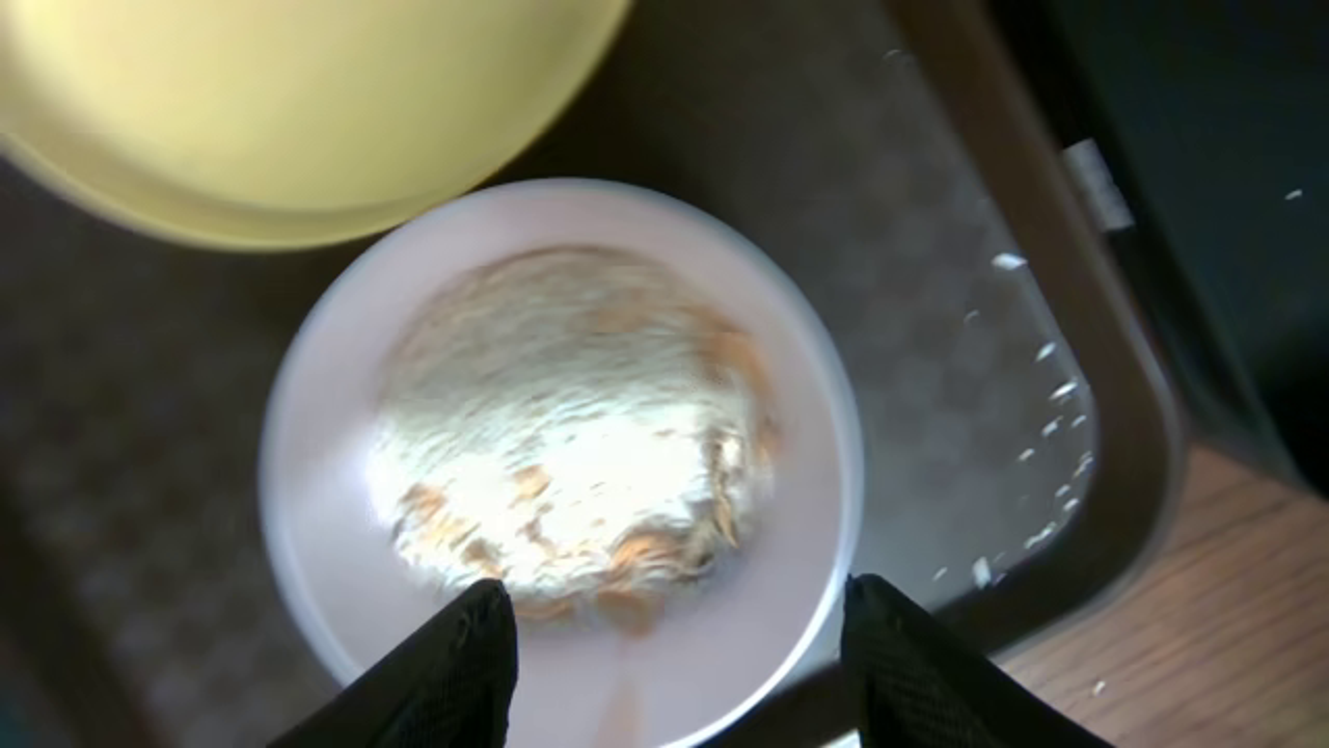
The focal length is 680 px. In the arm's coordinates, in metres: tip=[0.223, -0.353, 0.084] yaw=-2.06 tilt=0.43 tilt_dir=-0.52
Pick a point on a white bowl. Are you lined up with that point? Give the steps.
White bowl: at (657, 688)
Spot straight below the gripper: (660, 499)
Gap right in the picture ~ 0.000 m
Gap up in the picture ~ -0.044 m
Picture right, in the arm's axes = (cos(yaw), sin(yaw)) = (cos(-2.06), sin(-2.06)) = (-0.470, -0.883)
Picture up, in the arm's axes = (-sin(yaw), cos(yaw)) = (0.883, -0.470)
Move = gap right * picture right + gap up * picture up = 0.000 * (-0.470, -0.883) + (-0.044) * (0.883, -0.470) = (-0.039, 0.021) m
Target = tip + move = (0.223, -0.353) + (-0.039, 0.021) = (0.184, -0.332) m
Distance to move = sqrt((-0.039)**2 + 0.021**2) = 0.044 m
Lined up (within 0.02 m)? 0.044 >= 0.02, so no
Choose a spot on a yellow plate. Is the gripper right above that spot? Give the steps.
Yellow plate: at (246, 123)
Spot straight below the gripper: (660, 499)
Gap right in the picture ~ -0.109 m
Gap up in the picture ~ 0.096 m
Picture right, in the arm's axes = (cos(yaw), sin(yaw)) = (cos(-2.06), sin(-2.06)) = (-0.470, -0.883)
Picture up, in the arm's axes = (-sin(yaw), cos(yaw)) = (0.883, -0.470)
Move = gap right * picture right + gap up * picture up = -0.109 * (-0.470, -0.883) + 0.096 * (0.883, -0.470) = (0.136, 0.051) m
Target = tip + move = (0.223, -0.353) + (0.136, 0.051) = (0.359, -0.302) m
Distance to move = sqrt(0.136**2 + 0.051**2) = 0.145 m
Lined up (within 0.02 m)? 0.145 >= 0.02, so no
